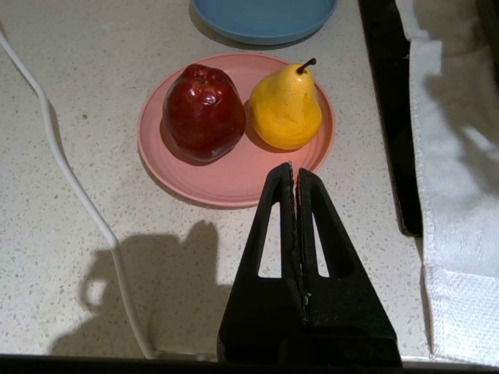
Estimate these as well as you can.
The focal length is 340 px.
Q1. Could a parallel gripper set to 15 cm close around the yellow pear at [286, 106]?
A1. Yep

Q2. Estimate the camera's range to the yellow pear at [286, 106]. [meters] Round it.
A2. About 0.29 m

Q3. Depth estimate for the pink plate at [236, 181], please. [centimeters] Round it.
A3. About 32 cm

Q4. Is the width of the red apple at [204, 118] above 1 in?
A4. Yep

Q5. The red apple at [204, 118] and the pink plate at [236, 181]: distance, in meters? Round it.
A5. About 0.07 m

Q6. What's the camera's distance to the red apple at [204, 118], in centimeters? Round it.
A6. About 27 cm

